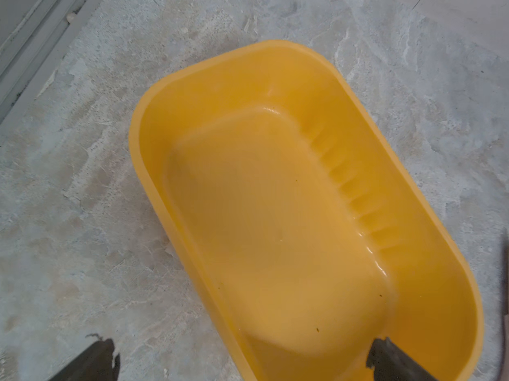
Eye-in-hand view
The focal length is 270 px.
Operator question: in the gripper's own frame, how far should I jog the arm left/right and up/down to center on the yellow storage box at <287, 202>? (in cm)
Shift 3.7 centimeters right and 2.6 centimeters down.
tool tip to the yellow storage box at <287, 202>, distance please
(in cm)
I estimate 15.4 centimeters.
